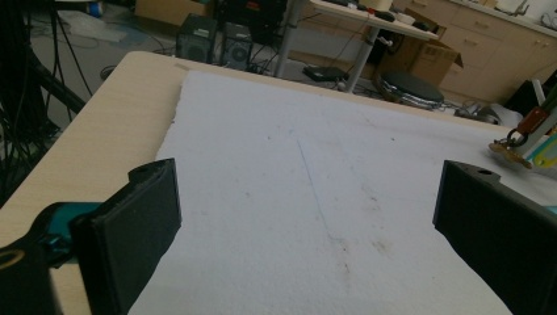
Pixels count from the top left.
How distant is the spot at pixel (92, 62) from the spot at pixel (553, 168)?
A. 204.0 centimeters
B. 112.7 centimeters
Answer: A. 204.0 centimeters
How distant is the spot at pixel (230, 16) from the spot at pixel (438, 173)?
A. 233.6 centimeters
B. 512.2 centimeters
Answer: A. 233.6 centimeters
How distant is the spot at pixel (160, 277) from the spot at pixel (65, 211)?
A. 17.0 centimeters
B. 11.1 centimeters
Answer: B. 11.1 centimeters
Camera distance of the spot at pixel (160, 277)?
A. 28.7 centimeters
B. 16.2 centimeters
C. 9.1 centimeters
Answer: B. 16.2 centimeters
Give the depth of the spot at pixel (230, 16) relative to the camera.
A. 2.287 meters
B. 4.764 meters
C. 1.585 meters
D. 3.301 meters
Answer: A. 2.287 meters
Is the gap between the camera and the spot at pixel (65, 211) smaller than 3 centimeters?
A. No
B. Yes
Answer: A. No
